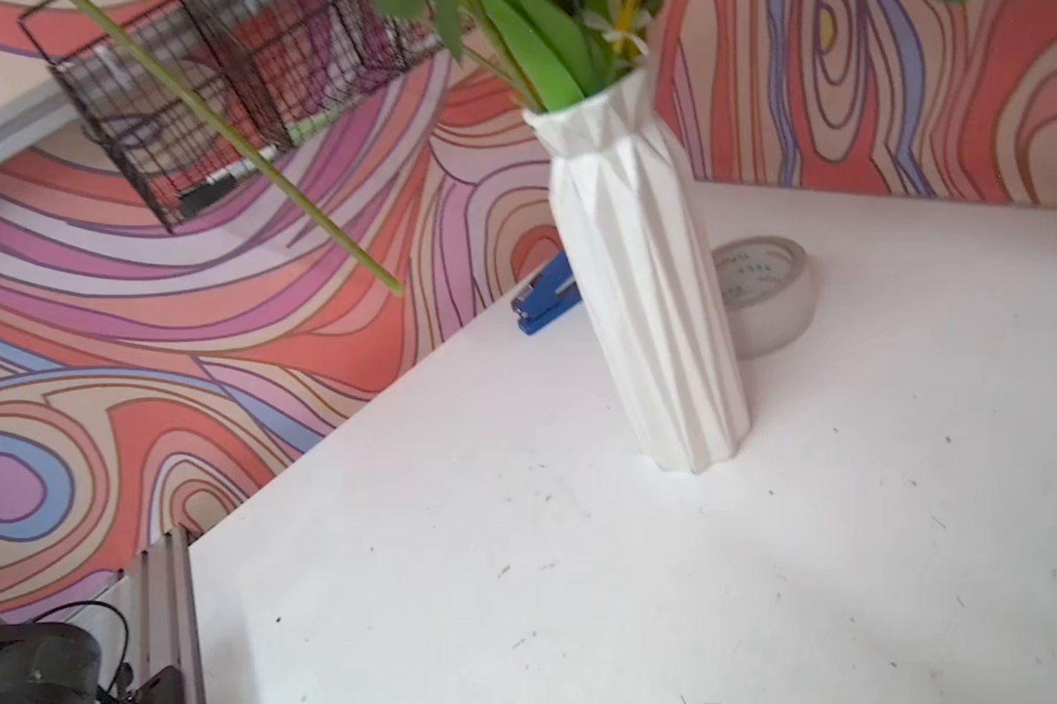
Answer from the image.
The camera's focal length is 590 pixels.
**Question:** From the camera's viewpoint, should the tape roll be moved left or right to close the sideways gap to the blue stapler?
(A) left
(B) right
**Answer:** (A)

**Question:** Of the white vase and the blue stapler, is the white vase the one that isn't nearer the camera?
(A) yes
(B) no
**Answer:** (B)

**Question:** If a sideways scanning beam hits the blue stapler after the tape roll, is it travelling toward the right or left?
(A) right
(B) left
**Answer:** (B)

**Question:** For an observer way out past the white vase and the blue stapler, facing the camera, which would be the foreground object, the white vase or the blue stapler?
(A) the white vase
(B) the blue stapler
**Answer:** (B)

